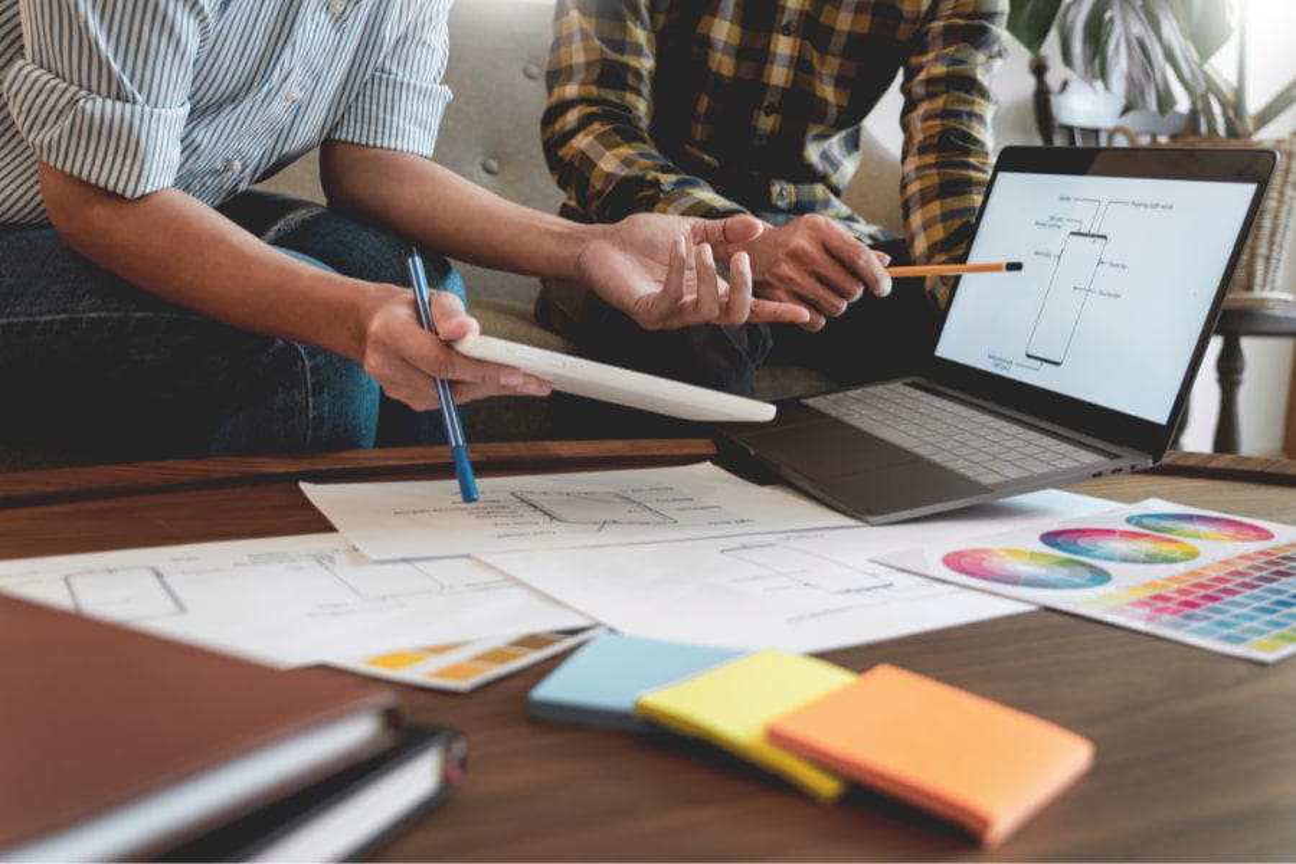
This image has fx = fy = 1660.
Now find how far the laptop near (1038, 337) is from the blue pen near (442, 388).
40.9 cm
How far away does the laptop near (1038, 337) sit from the point where this was shot?
106.5 cm
Which is closest to the camera between the laptop keyboard near (952, 434) and the blue pen near (442, 388)?
the blue pen
ok so point (425, 209) and the white tablet near (618, 382), which one is further away from the camera in this shot
point (425, 209)
